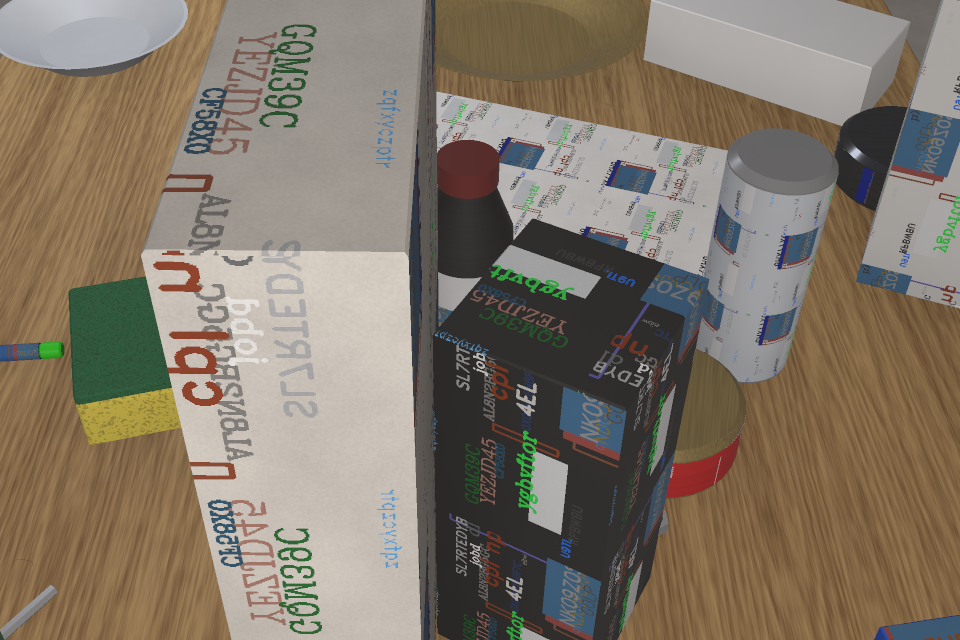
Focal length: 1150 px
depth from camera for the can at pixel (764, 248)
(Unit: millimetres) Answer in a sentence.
The distance between the camera and the can at pixel (764, 248) comes out to 559 mm.
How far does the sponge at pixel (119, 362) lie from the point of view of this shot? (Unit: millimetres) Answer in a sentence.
Along the camera's viewing axis, the sponge at pixel (119, 362) is 579 mm out.
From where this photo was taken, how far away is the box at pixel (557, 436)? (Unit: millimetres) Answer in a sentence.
From the viewpoint of this photo, the box at pixel (557, 436) is 386 mm away.
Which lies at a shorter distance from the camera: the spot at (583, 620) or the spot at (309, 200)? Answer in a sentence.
Between the spot at (583, 620) and the spot at (309, 200), the one that comes first in depth is the spot at (309, 200).
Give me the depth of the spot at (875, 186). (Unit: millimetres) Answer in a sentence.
Measured from the camera, the spot at (875, 186) is 729 mm away.
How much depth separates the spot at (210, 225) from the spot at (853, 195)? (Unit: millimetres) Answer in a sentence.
The extra depth of the spot at (853, 195) over the spot at (210, 225) is 510 mm.
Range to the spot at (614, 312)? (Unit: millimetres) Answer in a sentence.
The photo places the spot at (614, 312) at a depth of 395 mm.
